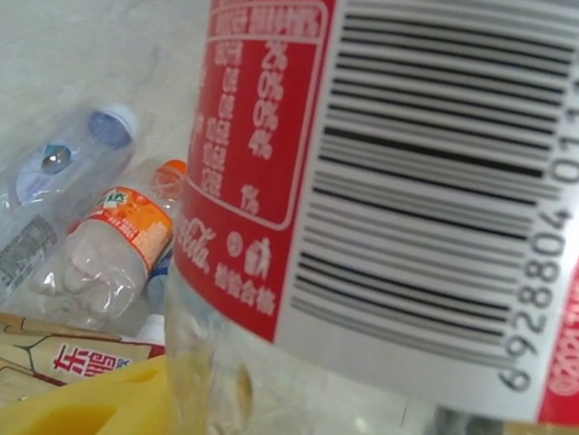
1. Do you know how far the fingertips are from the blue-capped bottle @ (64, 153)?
Something like 35.5 centimetres.
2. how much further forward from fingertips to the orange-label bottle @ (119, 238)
It's 19.6 centimetres.
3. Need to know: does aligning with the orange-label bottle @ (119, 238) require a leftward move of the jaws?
yes
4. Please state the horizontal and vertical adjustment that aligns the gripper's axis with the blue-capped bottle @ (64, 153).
The alignment correction needed for the blue-capped bottle @ (64, 153) in the gripper frame is 21.9 centimetres to the left and 5.7 centimetres down.
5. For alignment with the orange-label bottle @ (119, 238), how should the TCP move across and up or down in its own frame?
Move 14.8 centimetres to the left and 8.6 centimetres down.
